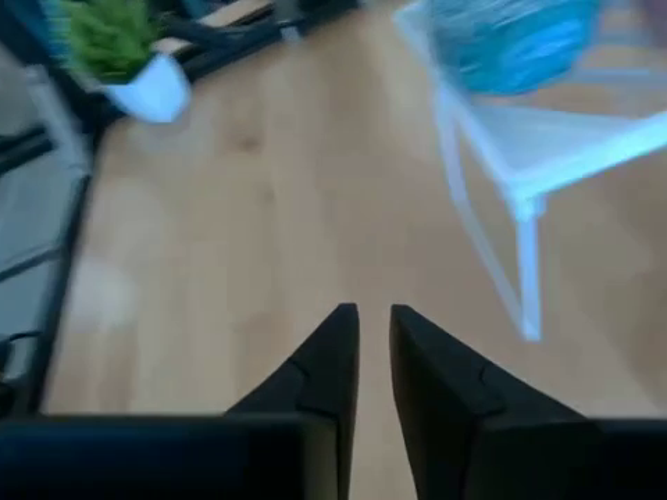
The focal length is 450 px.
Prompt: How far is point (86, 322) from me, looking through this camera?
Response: 16.5 inches

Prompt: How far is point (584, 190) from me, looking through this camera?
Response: 12.2 inches

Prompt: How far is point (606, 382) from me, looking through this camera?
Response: 9.4 inches

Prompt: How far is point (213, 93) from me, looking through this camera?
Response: 22.9 inches

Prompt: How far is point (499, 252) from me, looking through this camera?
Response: 12.1 inches

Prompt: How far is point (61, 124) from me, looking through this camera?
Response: 22.9 inches

